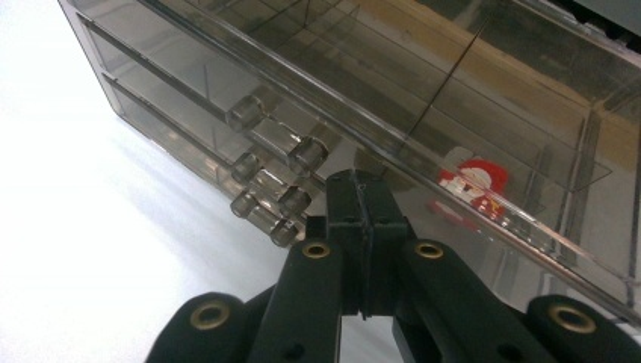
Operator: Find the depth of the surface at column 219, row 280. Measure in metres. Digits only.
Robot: 0.166
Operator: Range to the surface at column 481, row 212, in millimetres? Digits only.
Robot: 76
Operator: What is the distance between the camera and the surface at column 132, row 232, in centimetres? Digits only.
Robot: 16.9
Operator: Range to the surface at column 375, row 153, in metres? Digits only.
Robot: 0.094
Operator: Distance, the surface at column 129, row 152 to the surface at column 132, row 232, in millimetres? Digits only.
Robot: 50
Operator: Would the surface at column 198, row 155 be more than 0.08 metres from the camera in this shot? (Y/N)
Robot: Y.
